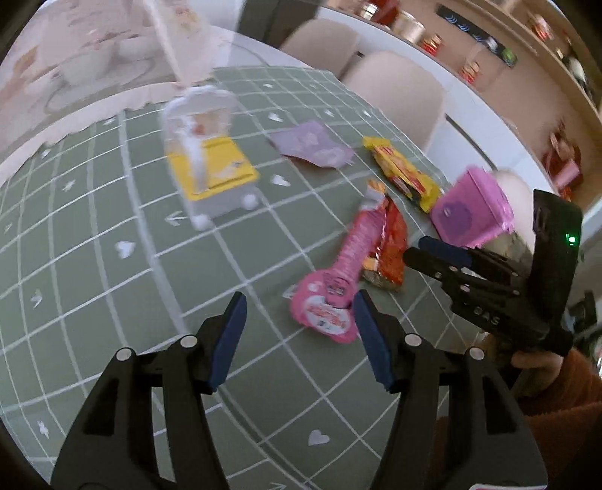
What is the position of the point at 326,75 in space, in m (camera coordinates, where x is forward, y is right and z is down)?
(0.418, 0.061, -0.369)

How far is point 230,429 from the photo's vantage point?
100mm

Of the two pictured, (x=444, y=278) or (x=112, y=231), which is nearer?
(x=112, y=231)

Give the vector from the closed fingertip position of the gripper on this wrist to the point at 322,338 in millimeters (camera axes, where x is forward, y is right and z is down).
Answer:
(19, 16, 33)

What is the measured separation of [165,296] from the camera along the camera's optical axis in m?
0.128

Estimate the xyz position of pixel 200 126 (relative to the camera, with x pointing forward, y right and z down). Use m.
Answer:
(0.151, -0.076, -0.088)

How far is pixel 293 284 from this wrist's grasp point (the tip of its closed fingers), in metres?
0.032

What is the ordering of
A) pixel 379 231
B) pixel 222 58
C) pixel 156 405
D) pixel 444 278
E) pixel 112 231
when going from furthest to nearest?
pixel 222 58 > pixel 379 231 > pixel 444 278 > pixel 112 231 > pixel 156 405

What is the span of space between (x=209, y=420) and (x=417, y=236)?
10.13 inches

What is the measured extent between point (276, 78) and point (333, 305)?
0.379m

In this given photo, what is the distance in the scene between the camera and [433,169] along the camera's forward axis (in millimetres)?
339

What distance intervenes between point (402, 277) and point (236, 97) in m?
0.294

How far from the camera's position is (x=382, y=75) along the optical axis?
2.155 ft

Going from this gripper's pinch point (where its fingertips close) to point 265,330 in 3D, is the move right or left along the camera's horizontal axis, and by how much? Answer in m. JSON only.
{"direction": "left", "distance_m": 0.022}

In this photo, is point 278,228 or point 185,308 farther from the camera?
point 278,228

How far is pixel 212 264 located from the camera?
0.150 metres

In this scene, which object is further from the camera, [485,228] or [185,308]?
[485,228]

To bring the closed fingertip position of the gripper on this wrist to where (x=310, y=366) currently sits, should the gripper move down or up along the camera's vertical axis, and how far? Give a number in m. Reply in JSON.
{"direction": "down", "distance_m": 0.049}

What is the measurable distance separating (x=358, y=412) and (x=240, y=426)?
82mm

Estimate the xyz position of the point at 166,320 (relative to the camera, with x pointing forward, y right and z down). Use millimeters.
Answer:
(121, -83, 50)

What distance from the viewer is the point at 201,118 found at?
144mm

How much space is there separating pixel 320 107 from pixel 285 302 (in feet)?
0.966

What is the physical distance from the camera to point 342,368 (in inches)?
5.61

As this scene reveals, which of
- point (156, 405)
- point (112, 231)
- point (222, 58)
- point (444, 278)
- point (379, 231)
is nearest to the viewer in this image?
point (156, 405)

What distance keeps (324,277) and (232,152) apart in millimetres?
117

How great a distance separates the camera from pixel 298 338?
14.4 centimetres

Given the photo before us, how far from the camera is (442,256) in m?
0.197
